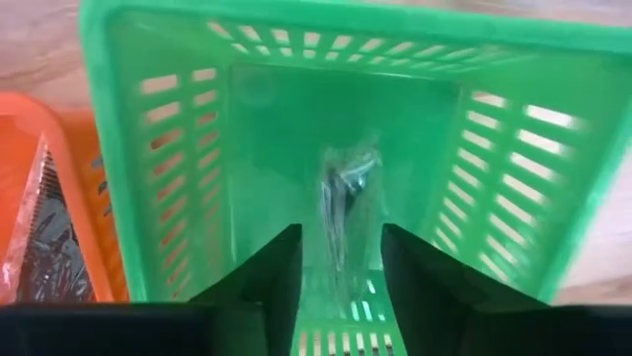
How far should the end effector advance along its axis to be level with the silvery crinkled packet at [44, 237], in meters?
0.02 m forward.
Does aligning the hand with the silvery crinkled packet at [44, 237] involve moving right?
Nope.
